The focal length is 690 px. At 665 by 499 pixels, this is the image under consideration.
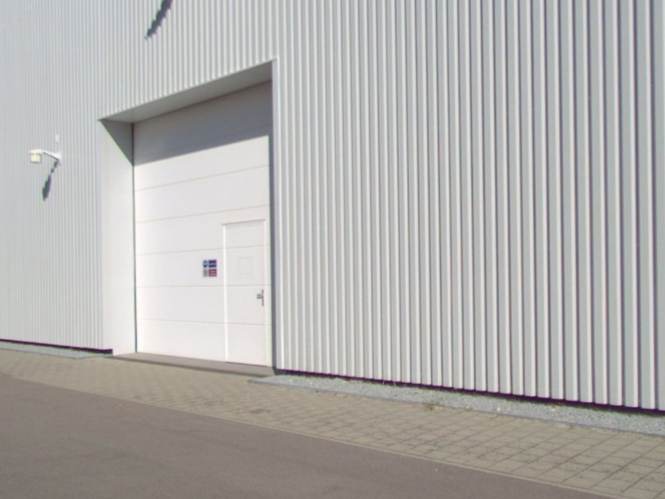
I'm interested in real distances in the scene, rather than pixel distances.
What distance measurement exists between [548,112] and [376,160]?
2.27 metres

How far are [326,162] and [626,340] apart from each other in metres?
4.40

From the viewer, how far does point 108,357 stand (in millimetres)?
13229

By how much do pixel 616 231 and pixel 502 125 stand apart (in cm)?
164

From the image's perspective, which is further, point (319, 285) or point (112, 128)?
point (112, 128)

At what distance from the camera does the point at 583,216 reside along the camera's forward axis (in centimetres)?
653

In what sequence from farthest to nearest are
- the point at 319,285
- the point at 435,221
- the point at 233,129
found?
the point at 233,129, the point at 319,285, the point at 435,221

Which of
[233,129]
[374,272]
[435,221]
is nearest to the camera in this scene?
[435,221]

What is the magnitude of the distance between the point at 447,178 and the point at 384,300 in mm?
1629

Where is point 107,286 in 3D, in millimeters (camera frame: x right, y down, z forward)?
(-4236, 687, 13350)

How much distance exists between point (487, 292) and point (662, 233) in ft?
6.26

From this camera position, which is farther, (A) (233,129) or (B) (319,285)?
(A) (233,129)

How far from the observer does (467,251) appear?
7464mm

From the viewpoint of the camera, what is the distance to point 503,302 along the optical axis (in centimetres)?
713

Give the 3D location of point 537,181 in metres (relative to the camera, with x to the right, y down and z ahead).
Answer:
(2.08, -0.67, 6.94)

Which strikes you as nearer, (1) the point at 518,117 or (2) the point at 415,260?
(1) the point at 518,117

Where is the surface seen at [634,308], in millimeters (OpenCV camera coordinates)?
(2754, 523, 6166)

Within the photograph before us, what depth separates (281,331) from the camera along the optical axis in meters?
9.56

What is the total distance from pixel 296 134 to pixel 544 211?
387 centimetres

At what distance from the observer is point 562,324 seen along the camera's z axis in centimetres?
666

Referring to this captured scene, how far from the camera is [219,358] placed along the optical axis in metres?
11.7

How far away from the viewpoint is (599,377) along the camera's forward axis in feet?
21.1

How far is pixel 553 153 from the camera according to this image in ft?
22.2
